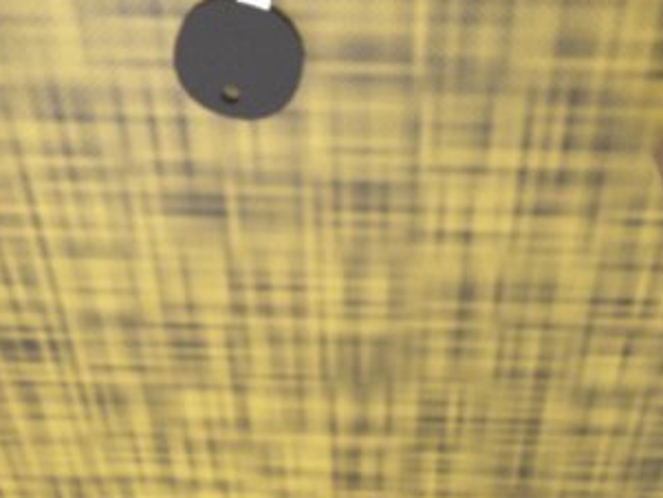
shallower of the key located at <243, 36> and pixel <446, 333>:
The key located at <243, 36>
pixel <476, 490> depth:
28.7 centimetres
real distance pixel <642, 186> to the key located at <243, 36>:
9.5 centimetres
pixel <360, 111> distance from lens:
21.2 centimetres
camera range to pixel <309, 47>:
20.4 centimetres
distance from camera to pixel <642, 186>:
21.9 centimetres
